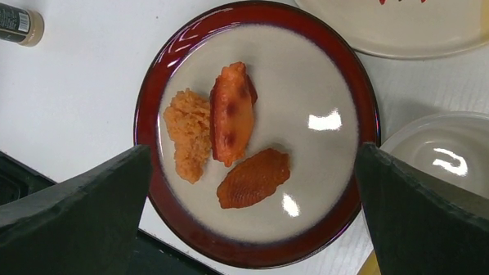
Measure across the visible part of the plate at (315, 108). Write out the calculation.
Real size ≈ 20.3 cm
Edges: (218, 261), (290, 7)
Size in pixels = √((290 - 218)² + (261 - 7)²) = 264 px
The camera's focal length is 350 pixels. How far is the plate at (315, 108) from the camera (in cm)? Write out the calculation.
Depth = focal length · real size / size in pixels = 350 · 20.3 / 264 = 26.9 cm
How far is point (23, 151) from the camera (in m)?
0.393
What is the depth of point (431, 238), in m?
0.085
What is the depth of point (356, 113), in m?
0.251
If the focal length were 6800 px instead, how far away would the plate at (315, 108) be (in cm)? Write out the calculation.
Depth = focal length · real size / size in pixels = 6800 · 20.3 / 264 = 522.9 cm
